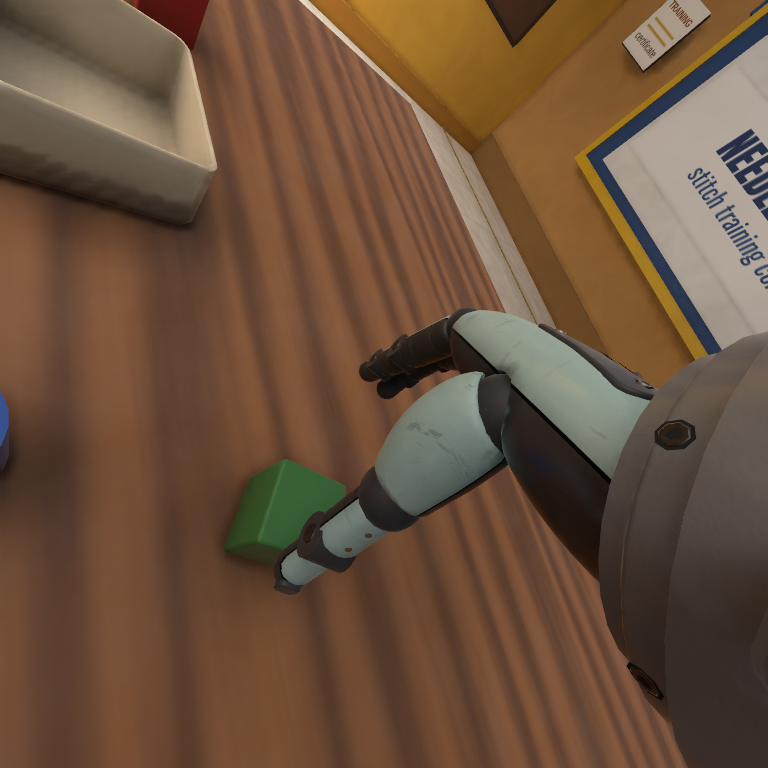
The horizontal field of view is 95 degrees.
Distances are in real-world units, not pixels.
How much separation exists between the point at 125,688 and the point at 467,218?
399.1cm

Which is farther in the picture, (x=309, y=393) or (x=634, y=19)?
(x=634, y=19)

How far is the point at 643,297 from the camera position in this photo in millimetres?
3710

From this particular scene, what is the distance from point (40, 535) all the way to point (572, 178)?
5.304m

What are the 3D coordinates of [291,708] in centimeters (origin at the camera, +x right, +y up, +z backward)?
(-4.4, -15.4, -16.6)

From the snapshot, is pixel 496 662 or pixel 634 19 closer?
pixel 496 662

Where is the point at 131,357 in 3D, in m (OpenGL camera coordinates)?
(-0.130, 0.014, -0.180)

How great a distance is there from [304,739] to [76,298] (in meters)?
0.240

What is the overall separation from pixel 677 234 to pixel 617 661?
4.347 m

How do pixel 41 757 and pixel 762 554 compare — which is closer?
pixel 762 554

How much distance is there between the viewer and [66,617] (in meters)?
0.129

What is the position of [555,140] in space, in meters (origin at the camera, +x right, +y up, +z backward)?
(2.104, 2.987, -4.281)

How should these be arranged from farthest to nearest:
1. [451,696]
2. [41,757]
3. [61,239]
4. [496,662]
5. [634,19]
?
[634,19], [496,662], [451,696], [61,239], [41,757]

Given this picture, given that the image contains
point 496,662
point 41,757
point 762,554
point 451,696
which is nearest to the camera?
point 762,554

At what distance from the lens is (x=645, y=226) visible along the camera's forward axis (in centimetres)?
356.7

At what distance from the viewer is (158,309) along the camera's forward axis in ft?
0.656

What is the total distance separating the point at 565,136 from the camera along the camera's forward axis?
13.793ft

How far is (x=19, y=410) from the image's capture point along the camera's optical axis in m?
0.143

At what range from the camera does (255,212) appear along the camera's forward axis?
0.946ft

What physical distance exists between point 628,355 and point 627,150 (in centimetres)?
214.7

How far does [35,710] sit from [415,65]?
5.067 m

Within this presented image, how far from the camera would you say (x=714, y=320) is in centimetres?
322.8

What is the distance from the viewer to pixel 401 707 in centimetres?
20.2
